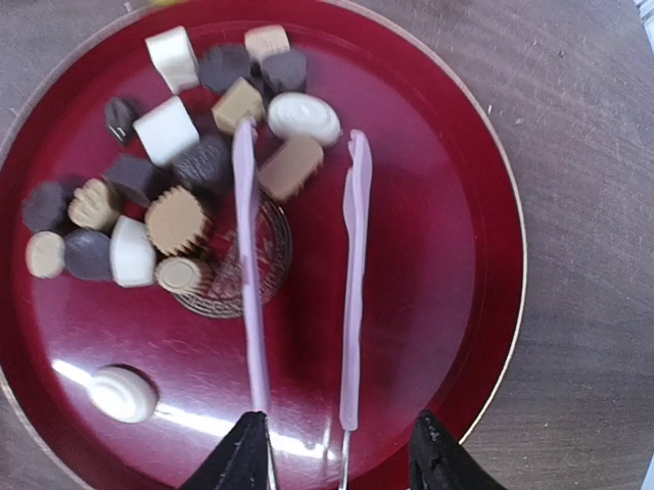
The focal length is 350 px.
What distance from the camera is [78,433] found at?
137 mm

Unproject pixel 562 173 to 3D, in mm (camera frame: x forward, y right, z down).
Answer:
(198, 157, -47)

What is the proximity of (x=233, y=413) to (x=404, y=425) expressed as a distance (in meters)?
0.088

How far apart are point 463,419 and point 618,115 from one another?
0.919 ft

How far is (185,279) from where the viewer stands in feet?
0.475

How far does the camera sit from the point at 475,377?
15.7cm

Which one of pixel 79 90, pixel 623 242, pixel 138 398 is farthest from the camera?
pixel 623 242

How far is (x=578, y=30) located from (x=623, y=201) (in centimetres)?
17.2

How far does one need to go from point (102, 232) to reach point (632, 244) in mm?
352

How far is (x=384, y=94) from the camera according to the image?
0.613ft

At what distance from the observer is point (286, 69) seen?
164mm

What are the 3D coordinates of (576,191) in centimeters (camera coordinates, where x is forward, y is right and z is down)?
(19.7, 16.9, -3.5)

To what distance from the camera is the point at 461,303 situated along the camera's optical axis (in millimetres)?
174

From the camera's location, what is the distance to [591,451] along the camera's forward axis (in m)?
0.173

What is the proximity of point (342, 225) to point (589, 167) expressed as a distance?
191mm

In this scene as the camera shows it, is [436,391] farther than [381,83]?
No

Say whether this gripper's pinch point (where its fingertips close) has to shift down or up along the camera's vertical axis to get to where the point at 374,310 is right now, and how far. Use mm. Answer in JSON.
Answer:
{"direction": "up", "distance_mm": 20}

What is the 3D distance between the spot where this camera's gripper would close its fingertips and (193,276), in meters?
0.091

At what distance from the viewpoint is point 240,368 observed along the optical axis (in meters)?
0.158

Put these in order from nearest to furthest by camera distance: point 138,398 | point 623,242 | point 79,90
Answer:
1. point 138,398
2. point 79,90
3. point 623,242

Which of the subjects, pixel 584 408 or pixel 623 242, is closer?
pixel 584 408

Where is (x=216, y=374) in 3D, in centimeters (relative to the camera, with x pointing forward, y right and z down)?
(15.7, -5.7, 6.5)

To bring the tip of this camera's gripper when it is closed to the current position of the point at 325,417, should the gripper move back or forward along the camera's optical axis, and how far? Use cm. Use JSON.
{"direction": "forward", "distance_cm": 6.7}

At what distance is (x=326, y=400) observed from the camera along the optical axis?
0.528 feet

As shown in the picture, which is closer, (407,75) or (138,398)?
(138,398)

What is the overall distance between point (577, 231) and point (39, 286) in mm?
339

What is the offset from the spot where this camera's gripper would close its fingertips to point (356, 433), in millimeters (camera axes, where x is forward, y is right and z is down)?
(68, 11, 44)
